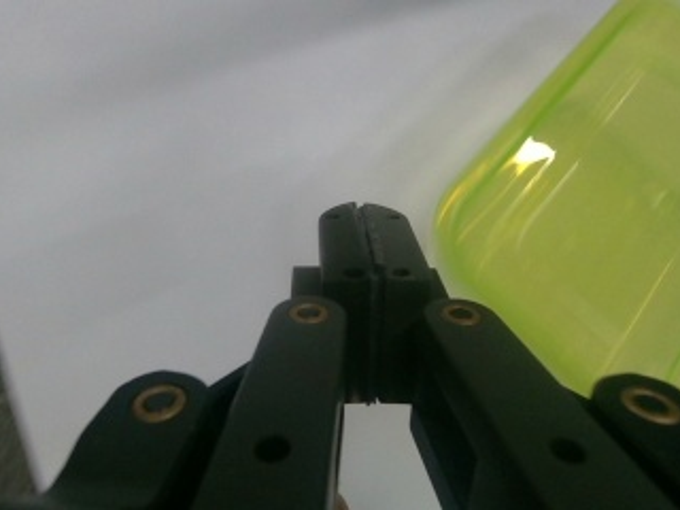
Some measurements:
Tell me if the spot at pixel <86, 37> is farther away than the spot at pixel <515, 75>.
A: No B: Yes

A

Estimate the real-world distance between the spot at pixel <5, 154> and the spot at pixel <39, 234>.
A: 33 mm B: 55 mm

A

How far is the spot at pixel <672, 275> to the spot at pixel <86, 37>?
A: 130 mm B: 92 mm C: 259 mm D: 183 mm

C

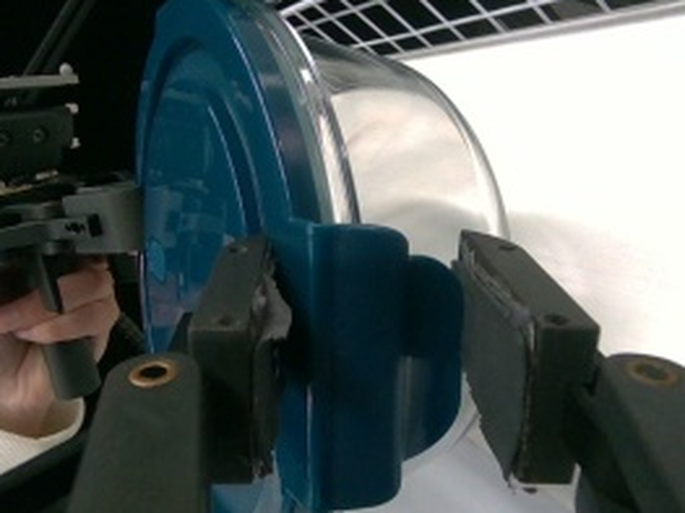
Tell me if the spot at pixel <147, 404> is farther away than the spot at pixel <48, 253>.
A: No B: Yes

A

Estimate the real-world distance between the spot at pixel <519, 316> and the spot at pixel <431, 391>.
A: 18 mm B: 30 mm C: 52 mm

B

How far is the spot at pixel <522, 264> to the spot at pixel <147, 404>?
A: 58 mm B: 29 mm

A

